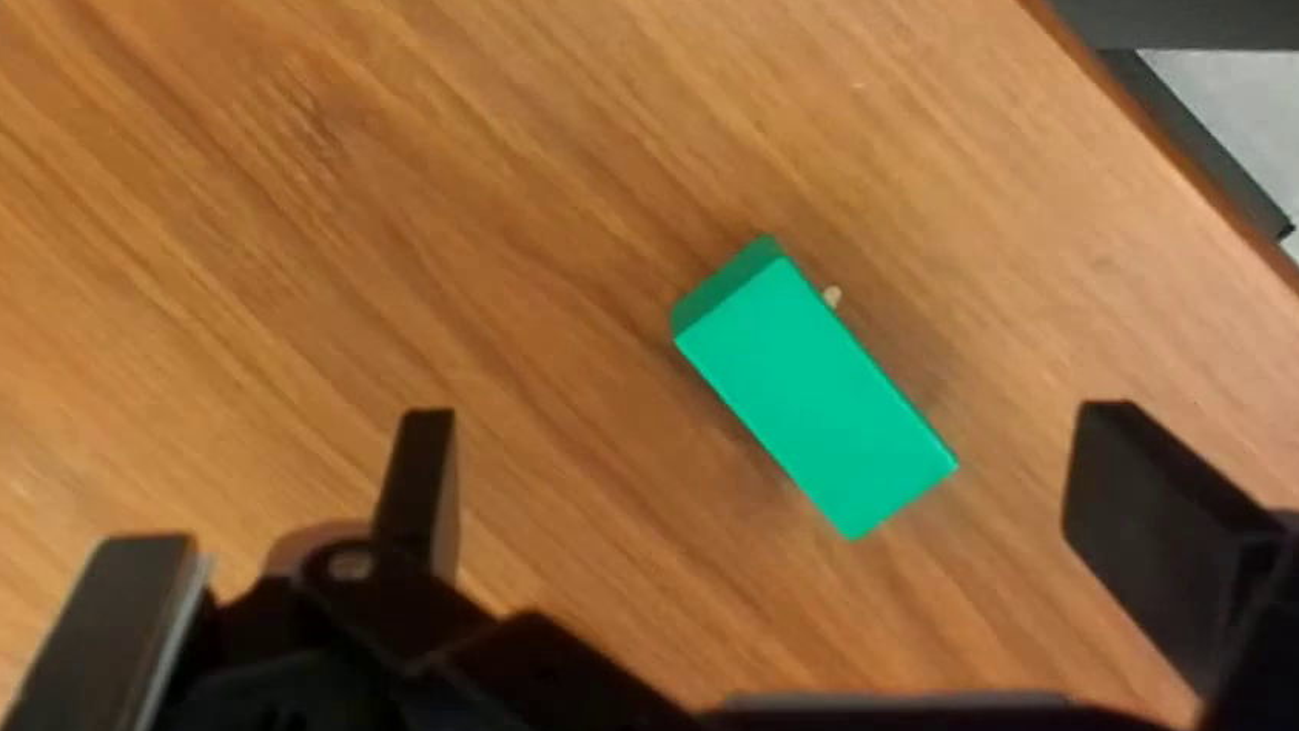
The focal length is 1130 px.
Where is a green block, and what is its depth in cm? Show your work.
Position in the image: (766, 343)
Endpoints: (757, 436), (862, 348)
Size in the image = √((862 − 757)² + (436 − 348)²) = 137 px
True size ≈ 2.9 cm
Depth = focal length × true size ÷ size in the image = 1130 × 2.9 ÷ 137 = 23.9 cm
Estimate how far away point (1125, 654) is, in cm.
28.1
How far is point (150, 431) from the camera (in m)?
0.279
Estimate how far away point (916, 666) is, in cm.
28.4
